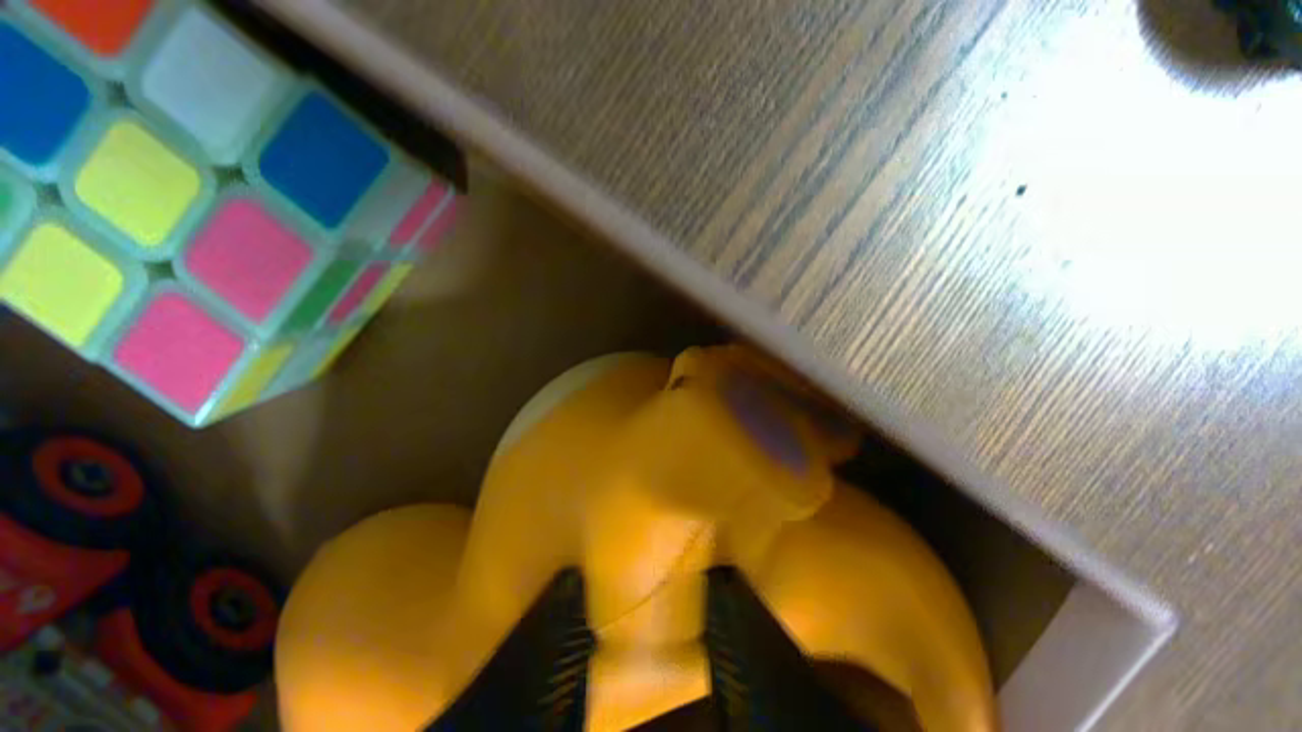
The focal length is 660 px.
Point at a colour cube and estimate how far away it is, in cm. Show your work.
Pixel: (224, 220)
Opposite edges: (66, 344), (269, 52)
Span in pixels = sqrt((269 - 66)^2 + (344 - 52)^2) = 356 px
Real span: about 5.6 cm
Depth = focal length * real span / span in pixels = 660 * 5.6 / 356 = 10.4 cm
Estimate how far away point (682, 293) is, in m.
0.168
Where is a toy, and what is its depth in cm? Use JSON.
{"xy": [178, 608], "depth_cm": 14.5}
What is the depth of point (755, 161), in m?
0.163
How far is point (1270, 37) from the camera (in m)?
0.162
